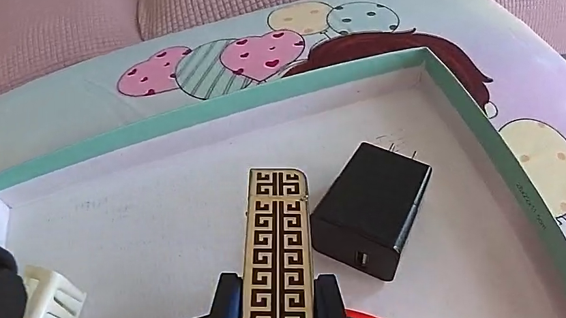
1. Could a parallel gripper set to 1.9 cm close around the black charger at pixel x=361, y=223? Write 1 for yes and 0 for no.
0
2. Quick check: how far is the black charger at pixel x=361, y=223 from the cartoon-print bed sheet at pixel x=550, y=127 in cm?
about 15.1 cm
3. Please report the distance between the lens and the black charger at pixel x=361, y=223. Use cm.
about 16.9 cm
